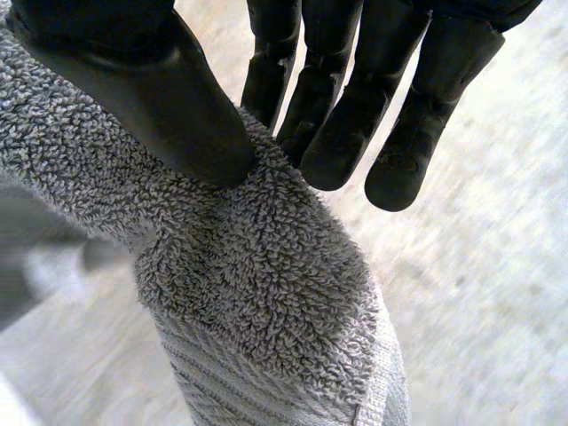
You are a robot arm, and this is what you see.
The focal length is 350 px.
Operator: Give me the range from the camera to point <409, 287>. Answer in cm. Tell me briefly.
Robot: Estimated at 53.8 cm.
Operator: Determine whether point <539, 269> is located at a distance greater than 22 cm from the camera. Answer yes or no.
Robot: Yes
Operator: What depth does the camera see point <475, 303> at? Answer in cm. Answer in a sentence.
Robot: It's 51.9 cm away.
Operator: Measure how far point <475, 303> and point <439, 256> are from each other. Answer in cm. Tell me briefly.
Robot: Roughly 8.5 cm in a straight line.
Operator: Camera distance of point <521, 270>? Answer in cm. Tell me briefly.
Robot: Roughly 52.3 cm from the viewpoint.
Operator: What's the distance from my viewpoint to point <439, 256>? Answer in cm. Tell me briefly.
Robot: Maybe 54.2 cm.
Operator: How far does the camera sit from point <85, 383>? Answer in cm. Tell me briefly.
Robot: Estimated at 56.7 cm.
